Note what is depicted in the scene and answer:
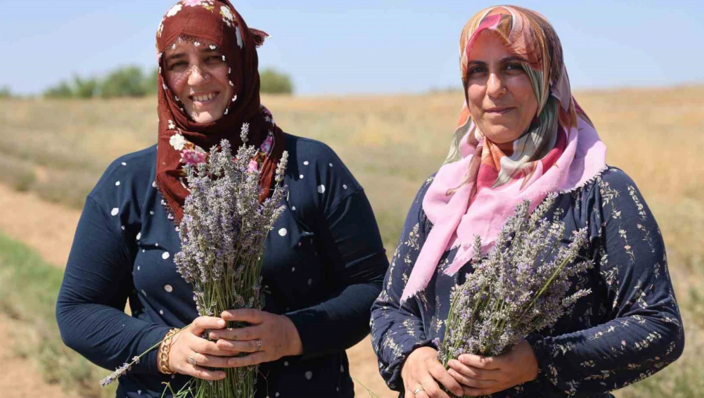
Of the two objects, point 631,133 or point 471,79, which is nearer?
point 471,79

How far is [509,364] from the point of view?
2.08 m

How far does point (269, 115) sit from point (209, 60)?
11.6 inches

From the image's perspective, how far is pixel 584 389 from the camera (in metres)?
2.17

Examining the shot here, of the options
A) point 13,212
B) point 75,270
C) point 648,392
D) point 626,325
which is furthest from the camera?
point 13,212

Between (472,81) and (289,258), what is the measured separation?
80 centimetres

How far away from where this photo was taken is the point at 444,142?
23984 mm

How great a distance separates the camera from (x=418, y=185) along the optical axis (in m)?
14.6

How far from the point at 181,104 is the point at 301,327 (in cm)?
85

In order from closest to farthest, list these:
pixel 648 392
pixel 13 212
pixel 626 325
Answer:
pixel 626 325, pixel 648 392, pixel 13 212

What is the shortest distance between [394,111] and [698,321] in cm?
3471

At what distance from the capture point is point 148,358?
2541 millimetres

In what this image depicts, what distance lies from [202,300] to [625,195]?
121 centimetres

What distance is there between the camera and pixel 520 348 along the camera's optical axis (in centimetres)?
210

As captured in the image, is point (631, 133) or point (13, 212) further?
point (631, 133)

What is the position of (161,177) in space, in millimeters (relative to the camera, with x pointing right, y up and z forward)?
(-620, 70, 2637)

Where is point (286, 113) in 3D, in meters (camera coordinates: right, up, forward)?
(-3.18, 4.13, 39.16)

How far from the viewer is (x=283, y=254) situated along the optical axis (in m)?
2.58

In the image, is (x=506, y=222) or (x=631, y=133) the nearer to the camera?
(x=506, y=222)

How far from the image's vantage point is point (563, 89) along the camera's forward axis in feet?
7.65

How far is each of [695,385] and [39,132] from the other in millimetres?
24019

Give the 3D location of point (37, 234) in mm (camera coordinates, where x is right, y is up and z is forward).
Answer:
(-4679, -533, 12086)

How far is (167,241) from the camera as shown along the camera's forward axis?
2.60 meters
